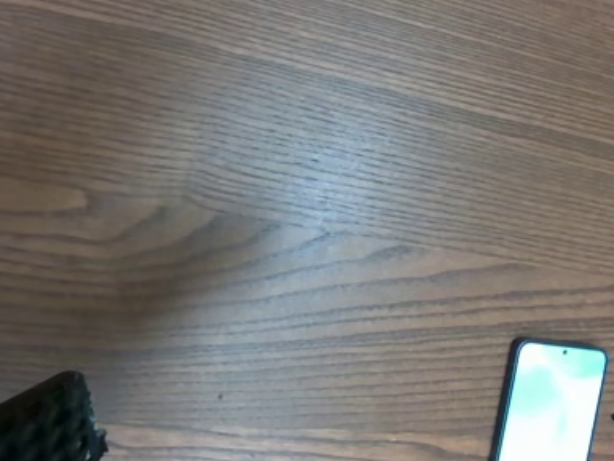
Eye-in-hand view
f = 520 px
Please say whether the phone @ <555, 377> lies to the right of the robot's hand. yes
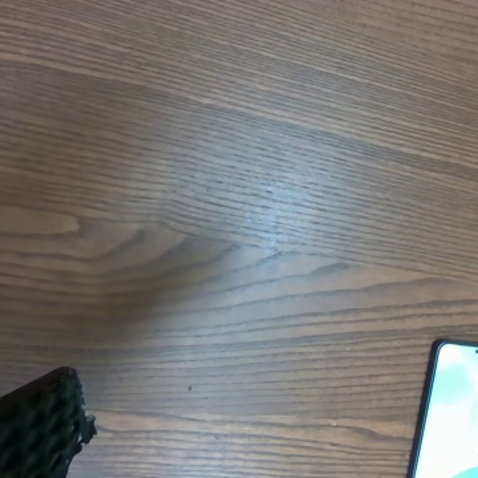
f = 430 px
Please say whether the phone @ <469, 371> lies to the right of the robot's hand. yes
